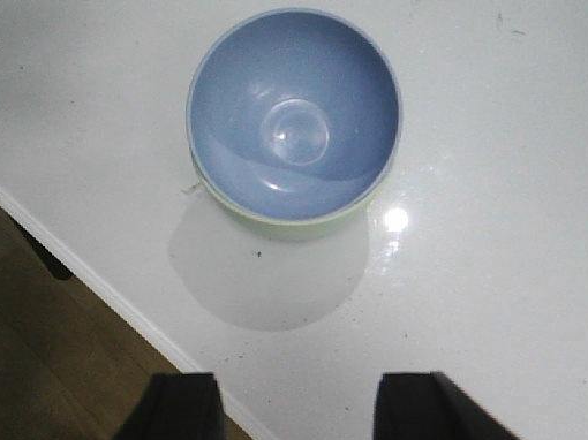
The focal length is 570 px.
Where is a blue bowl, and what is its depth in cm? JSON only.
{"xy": [293, 104], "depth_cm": 40.5}
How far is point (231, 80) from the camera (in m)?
0.374
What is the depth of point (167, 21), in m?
0.494
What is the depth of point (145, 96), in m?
0.457
